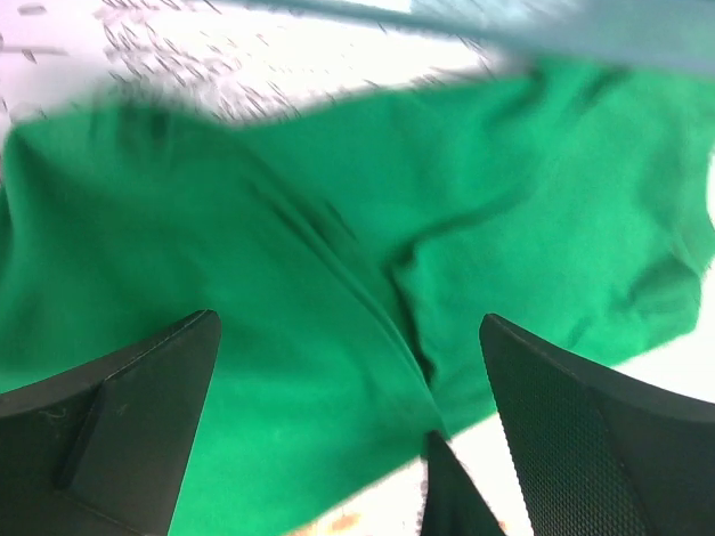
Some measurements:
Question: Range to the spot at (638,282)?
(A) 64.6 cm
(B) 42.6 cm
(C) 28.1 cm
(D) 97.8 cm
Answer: (C) 28.1 cm

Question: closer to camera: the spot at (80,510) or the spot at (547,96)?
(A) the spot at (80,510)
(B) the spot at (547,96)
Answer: (A) the spot at (80,510)

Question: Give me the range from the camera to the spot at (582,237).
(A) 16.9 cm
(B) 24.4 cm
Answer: (B) 24.4 cm

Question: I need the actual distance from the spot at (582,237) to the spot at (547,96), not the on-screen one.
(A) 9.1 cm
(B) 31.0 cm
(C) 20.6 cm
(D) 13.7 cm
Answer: (A) 9.1 cm

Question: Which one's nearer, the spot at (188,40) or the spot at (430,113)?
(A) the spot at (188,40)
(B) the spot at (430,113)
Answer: (A) the spot at (188,40)

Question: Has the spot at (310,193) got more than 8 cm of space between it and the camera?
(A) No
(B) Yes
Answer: (B) Yes

